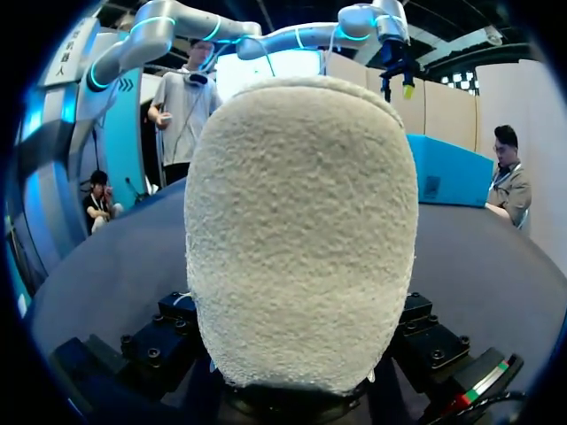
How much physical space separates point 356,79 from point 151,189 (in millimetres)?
3080

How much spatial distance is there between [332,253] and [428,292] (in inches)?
5.83

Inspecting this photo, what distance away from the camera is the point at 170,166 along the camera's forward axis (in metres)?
0.83

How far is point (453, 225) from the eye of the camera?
0.24 m

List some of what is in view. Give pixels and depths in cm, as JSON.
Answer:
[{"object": "shoe", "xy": [301, 230], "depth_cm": 4.2}]

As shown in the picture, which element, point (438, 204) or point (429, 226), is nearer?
point (429, 226)

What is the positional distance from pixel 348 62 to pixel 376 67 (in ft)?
1.61

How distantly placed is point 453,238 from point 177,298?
31.7 centimetres

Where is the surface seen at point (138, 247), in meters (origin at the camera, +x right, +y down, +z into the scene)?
(-0.207, 0.039, 0.179)

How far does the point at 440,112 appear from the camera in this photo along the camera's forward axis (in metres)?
1.56

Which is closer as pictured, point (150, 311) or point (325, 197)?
point (325, 197)

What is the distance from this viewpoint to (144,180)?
1.92 metres

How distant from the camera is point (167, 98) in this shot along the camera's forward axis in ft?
2.43

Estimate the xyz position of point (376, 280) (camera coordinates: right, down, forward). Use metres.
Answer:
(0.021, 0.017, 0.045)

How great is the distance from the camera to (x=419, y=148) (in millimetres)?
302

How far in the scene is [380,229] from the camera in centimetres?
4.4

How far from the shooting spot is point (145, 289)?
121 millimetres

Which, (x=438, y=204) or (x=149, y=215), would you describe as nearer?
(x=149, y=215)
